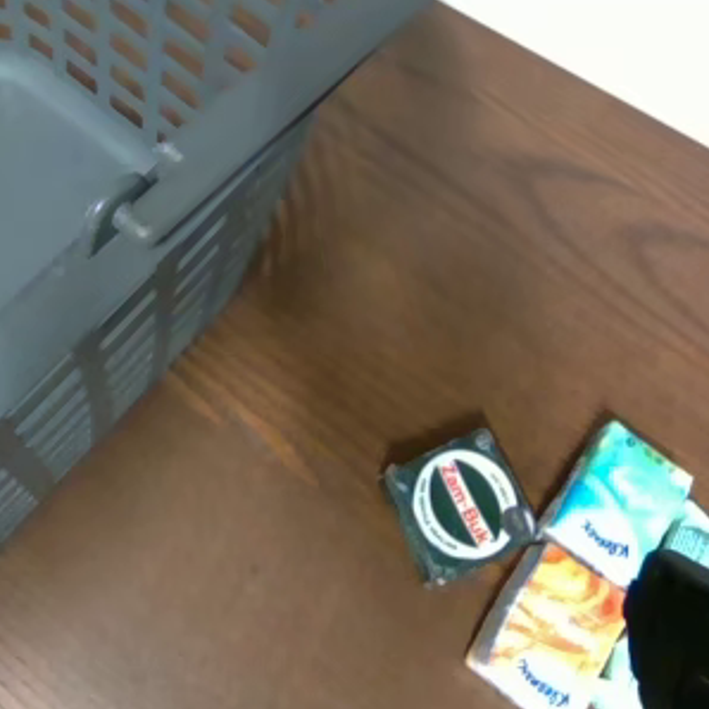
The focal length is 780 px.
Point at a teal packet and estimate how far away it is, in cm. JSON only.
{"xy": [610, 517], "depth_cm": 39.7}
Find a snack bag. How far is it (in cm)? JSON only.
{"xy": [553, 629], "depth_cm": 37.5}
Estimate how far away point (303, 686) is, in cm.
38.3
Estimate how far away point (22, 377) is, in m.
0.150
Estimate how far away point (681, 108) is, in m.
0.518
